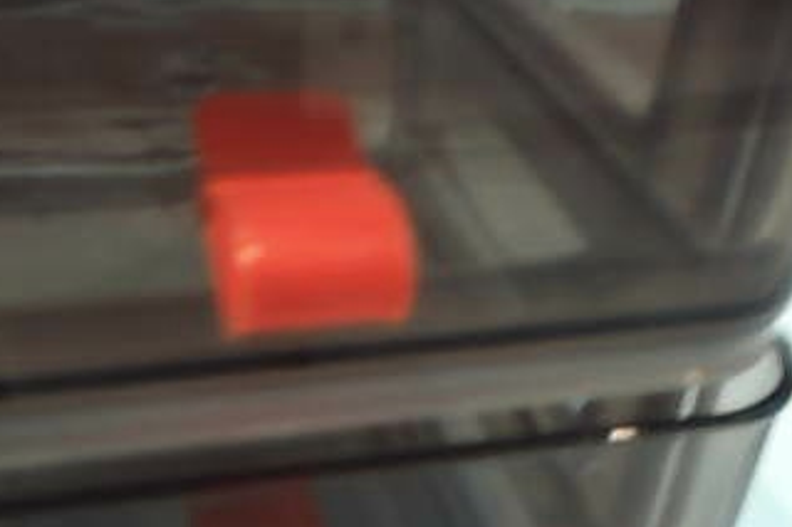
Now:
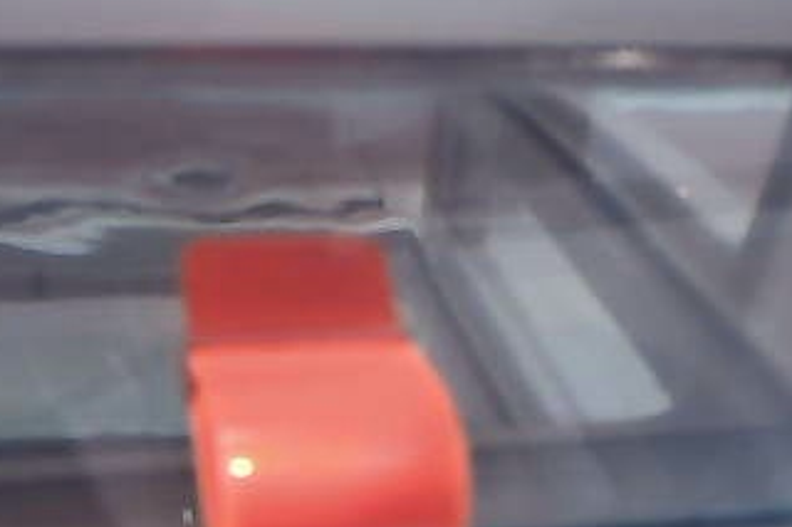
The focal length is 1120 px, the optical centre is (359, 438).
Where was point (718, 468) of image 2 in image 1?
[632, 269]
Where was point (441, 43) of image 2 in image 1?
out of view
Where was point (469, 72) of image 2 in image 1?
out of view
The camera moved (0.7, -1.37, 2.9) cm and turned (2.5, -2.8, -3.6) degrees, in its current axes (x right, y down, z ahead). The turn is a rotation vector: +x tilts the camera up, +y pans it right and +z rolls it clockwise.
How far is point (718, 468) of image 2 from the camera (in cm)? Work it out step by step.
Match in image 1: (632, 269)
Lens distortion: small
Corrected for the turn = (632, 269) rotated by (-2.5, 2.8, 3.6) degrees = (698, 336)
Disparity in y = 336 - 468 = -132 px
Pixels from centre = 336 - 438 = -102 px
Depth = (focal length × move down - pixels from centre × move ahead) / disparity = (1120 × (-1.37) - (-102) × 2.9) / (-132) = (-1534.4 - (-295.8)) / (-132) = -1238.6 / (-132) = 9.4 cm
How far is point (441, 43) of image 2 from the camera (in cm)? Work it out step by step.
Match in image 1: out of view, so can't triangulate
Estimated depth ≈ 6.9 cm
